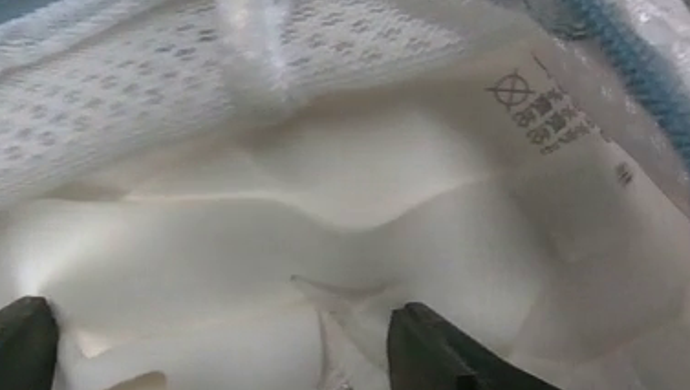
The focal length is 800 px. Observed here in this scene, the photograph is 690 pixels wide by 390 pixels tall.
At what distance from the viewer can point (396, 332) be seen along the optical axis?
141mm

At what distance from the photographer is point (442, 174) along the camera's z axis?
0.474ft

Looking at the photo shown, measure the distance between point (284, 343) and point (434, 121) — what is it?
0.051 metres

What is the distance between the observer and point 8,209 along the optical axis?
5.21 inches

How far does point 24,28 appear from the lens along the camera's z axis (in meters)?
0.112

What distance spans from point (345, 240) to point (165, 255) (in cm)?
3.4

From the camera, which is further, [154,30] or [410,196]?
[410,196]

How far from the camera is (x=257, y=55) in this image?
11.3cm

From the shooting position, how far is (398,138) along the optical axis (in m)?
0.142

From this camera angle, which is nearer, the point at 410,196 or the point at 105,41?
the point at 105,41

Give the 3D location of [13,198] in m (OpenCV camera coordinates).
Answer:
(-0.055, 0.001, 0.126)

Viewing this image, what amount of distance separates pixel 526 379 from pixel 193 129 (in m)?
0.062

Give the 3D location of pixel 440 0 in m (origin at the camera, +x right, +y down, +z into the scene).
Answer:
(0.013, -0.026, 0.111)

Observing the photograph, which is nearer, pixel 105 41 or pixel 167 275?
pixel 105 41

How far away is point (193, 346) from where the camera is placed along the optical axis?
150 mm

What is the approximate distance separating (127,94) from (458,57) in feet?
0.162

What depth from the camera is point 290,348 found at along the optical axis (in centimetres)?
15.3

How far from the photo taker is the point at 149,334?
14.9 cm

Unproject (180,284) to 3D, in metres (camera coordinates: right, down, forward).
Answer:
(-0.031, 0.017, 0.148)
